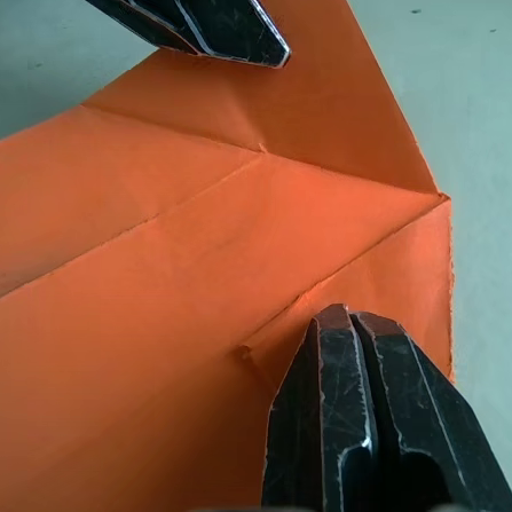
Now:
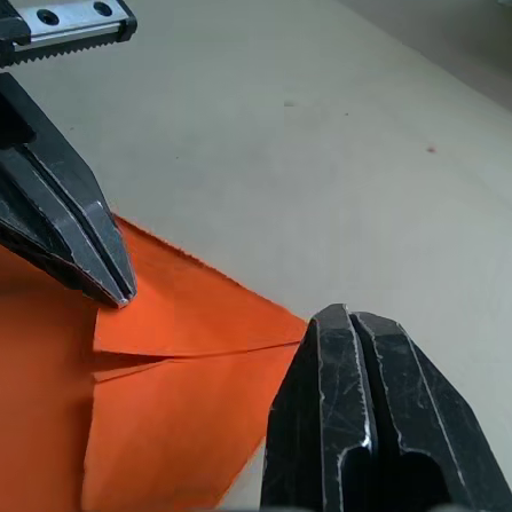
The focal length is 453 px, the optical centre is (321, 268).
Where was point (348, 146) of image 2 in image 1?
[490, 69]
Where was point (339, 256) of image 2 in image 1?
[472, 220]
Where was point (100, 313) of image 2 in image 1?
moved
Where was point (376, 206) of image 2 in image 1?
out of view
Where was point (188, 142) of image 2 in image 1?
hidden
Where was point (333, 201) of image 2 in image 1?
[467, 143]
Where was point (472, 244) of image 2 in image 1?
out of view
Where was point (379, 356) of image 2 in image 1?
on the gripper
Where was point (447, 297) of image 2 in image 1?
out of view
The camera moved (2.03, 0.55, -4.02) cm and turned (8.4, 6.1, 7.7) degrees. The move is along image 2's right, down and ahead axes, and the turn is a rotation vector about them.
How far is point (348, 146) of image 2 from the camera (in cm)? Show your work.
Same point in image 1: (490, 69)
Lens distortion: small
Corrected for the turn = (490, 69) rotated by (-8.4, -6.1, -7.7) degrees = (408, 133)
Disparity in x = 408 - 348 = 60 px
Pixels from centre = 408 - 321 = 87 px
Depth = (focal length * move right - pixels from centre * move ahead) / disparity = (453 * 2.03 - 87 * (-4.02)) / 60 = (919.59 - (-349.74)) / 60 = 1269.33 / 60 = 21.2 cm
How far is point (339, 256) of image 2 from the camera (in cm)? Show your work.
Same point in image 1: (472, 220)
Lens distortion: small
Corrected for the turn = (472, 220) rotated by (-8.4, -6.1, -7.7) degrees = (416, 271)
Disparity in x = 416 - 339 = 77 px
Pixels from centre = 416 - 321 = 95 px
Depth = (focal length * move right - pixels from centre * move ahead) / disparity = (453 * 2.03 - 95 * (-4.02)) / 77 = (919.59 - (-381.9)) / 77 = 1301.49 / 77 = 16.9 cm
